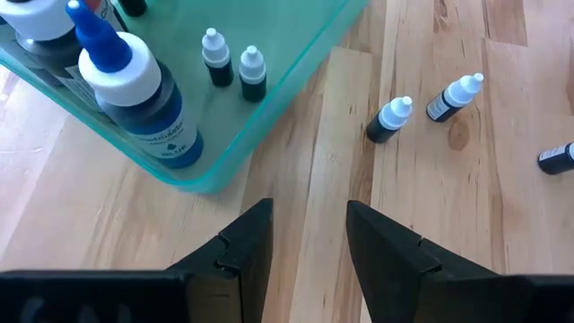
### To push the blue bottle at (130, 80) away from the small bottle at (453, 99), should I put my hand on the left or right side of the blue bottle at (130, 80), as seen from the camera?
right

### After img = np.fliplr(img), which side of the small bottle at (453, 99) is the white cap at (252, 66) on, right or left?
right

### Which side of the white cap at (252, 66), left or right from the camera's view, is farther from the blue bottle at (130, 80) for a hand to reach in?
right

### After exchanging the positions of the blue bottle at (130, 80) and the white cap at (252, 66), would the camera see the white cap at (252, 66) as the nearer of the two?
yes

